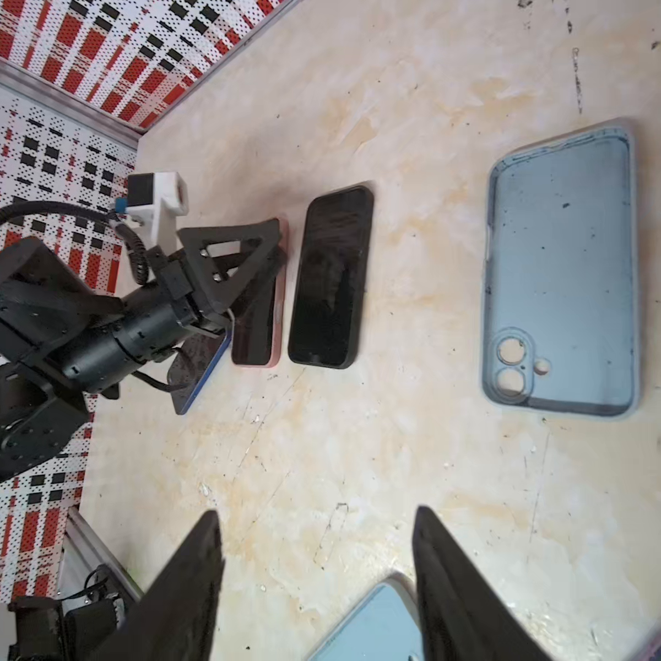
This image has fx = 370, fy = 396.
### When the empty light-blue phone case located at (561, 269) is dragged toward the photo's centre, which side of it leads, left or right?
left

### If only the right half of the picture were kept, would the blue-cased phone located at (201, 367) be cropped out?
yes

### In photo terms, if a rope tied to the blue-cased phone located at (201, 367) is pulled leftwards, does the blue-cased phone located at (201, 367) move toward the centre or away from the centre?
away from the centre

